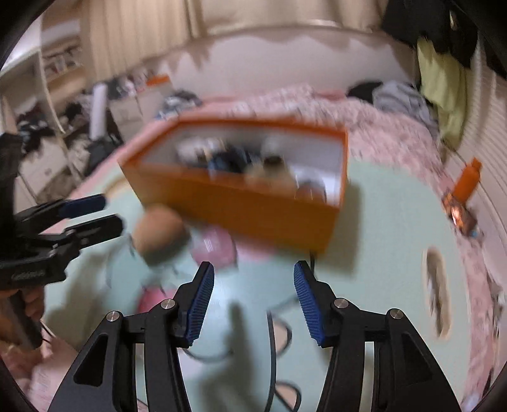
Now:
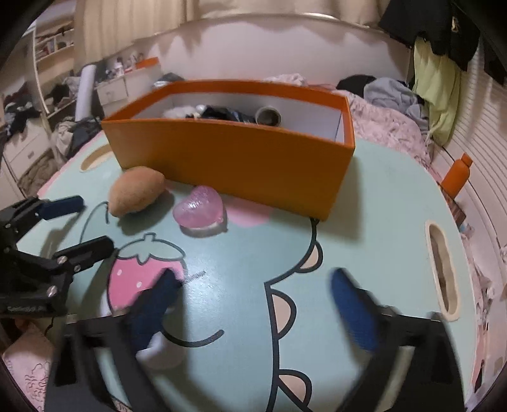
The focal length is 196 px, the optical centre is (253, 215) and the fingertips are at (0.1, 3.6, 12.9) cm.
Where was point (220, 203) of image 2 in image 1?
[231, 244]
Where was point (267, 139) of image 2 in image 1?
[268, 200]
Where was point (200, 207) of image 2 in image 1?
[213, 249]
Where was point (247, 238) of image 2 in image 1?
[253, 273]
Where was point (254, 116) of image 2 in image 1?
[260, 152]
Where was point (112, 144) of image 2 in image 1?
[131, 183]
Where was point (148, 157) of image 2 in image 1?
[165, 197]
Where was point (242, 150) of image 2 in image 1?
[247, 205]
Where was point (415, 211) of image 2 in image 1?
[414, 237]
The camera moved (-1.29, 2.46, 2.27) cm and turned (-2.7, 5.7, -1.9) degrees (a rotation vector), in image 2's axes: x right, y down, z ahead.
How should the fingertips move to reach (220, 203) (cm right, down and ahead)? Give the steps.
In image 1: (231, 244)
Lens distortion: small
With the camera's turn undone = (231, 244) rotated by (2.7, -5.7, 1.9) degrees = (210, 234)
Shift in y = 234 - 203 = 31 px
Pixels from centre = 234 - 215 = 19 px
Depth = (focal length · move down - pixels from centre · move ahead) / shift = (196 · 2.46 - 19 · 2.27) / 31 = (482.16 - 43.13) / 31 = 439.03 / 31 = 14.2 cm
Right of the camera = (x - centre x) · depth / focal length = (220 - 253) · 14.2 / 196 = -2.4 cm
Down from the camera = (y - centre y) · depth / focal length = (203 - 215) · 14.2 / 196 = -0.9 cm
Offset = (right, down, depth) - fingertips = (-2.4, -0.9, 14.2) - (0.1, 3.6, 12.9) = (-2.5, -4.5, 1.3) cm
Between the fingers? no
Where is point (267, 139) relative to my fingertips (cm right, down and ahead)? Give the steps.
In image 1: (268, 200)
Lens distortion: small
With the camera's turn undone = (268, 200) rotated by (2.7, -5.7, 1.9) degrees = (249, 191)
Shift in y = 191 - 139 = 52 px
Pixels from centre = 191 - 215 = -24 px
Depth = (focal length · move down - pixels from centre · move ahead) / shift = (196 · 2.46 - (-24) · 2.27) / 52 = (482.16 - (-54.48)) / 52 = 536.64 / 52 = 10.3 cm
Right of the camera ≈ 0.8 cm
Down from the camera ≈ -4.2 cm
Offset = (right, down, depth) - fingertips = (0.8, -4.2, 10.3) - (0.1, 3.6, 12.9) = (0.7, -7.8, -2.6) cm
Between the fingers? no
